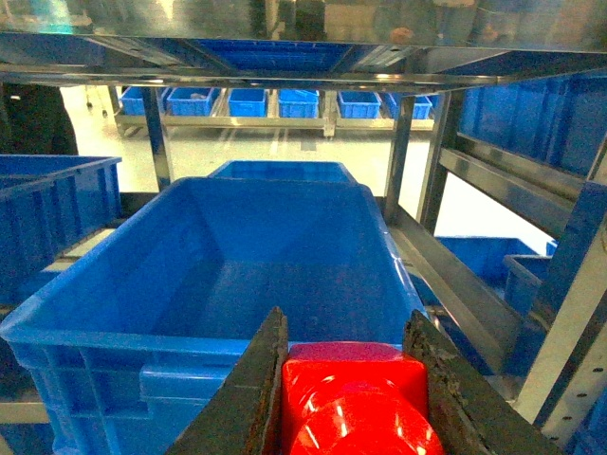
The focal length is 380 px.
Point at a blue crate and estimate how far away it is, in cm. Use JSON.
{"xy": [161, 307], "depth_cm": 55.1}
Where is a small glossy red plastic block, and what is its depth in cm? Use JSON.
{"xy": [355, 397], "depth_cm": 6.8}
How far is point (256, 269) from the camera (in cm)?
70.0
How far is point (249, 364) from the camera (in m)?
0.074
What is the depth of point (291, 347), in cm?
9.3
